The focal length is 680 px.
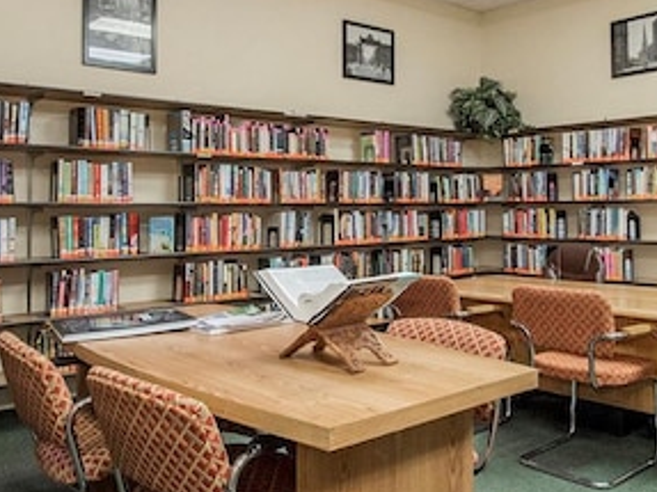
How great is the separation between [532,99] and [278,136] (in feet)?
9.19

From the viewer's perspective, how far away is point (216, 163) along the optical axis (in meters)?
4.72

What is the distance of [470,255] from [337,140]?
176 cm

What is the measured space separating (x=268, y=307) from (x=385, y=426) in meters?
1.62

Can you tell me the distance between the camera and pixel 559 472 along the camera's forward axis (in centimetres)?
318

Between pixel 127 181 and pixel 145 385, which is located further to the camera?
pixel 127 181

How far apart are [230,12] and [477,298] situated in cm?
286

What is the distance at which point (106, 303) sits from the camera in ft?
14.0

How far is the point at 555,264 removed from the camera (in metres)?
4.79

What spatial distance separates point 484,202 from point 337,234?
1.74 meters

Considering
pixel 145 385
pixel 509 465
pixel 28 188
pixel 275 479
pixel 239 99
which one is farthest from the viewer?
pixel 239 99

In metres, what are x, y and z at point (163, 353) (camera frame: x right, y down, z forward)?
(-0.54, 0.35, 2.31)

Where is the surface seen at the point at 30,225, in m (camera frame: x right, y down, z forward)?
(-1.75, -0.13, 4.10)

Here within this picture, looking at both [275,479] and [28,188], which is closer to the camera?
[275,479]

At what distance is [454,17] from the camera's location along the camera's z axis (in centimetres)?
666

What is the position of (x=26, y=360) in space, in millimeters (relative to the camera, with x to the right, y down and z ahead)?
(-911, 341, 2126)

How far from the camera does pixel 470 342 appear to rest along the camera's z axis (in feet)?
7.84

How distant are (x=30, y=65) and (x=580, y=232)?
4461 millimetres

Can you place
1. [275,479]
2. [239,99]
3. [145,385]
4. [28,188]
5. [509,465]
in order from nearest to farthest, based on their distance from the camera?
1. [145,385]
2. [275,479]
3. [509,465]
4. [28,188]
5. [239,99]

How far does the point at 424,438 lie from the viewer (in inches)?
75.4

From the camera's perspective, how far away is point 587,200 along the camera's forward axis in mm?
5734

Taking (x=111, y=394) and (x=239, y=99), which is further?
(x=239, y=99)

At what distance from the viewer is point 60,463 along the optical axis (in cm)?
221
